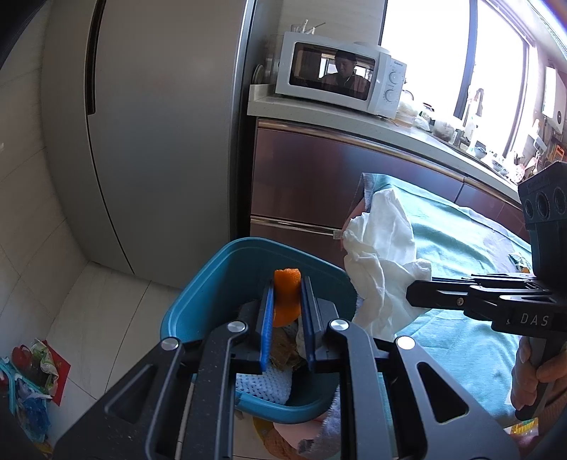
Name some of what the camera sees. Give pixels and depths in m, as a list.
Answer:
- blue trash bin (220, 269): 0.265 m
- orange peel (286, 295): 0.117 m

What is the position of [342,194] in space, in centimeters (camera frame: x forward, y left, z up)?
(65.1, -17.3, 10.6)

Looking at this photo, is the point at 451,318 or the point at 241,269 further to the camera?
the point at 241,269

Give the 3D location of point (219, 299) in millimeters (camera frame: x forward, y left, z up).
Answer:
(280, 90, -98)

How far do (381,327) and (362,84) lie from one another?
29.82 inches

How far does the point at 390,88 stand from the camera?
594mm

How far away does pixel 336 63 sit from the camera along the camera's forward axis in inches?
22.22

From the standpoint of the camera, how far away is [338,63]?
563mm

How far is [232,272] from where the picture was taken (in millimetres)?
290

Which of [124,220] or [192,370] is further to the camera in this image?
[124,220]

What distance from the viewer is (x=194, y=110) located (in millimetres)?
429

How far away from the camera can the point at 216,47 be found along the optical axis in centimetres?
33.3

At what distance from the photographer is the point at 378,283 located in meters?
0.128

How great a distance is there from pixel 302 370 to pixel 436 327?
205 mm

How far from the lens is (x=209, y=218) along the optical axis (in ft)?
2.050

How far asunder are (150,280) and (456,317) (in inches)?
44.92

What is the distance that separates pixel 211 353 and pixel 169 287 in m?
1.007

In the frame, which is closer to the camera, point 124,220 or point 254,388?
point 254,388
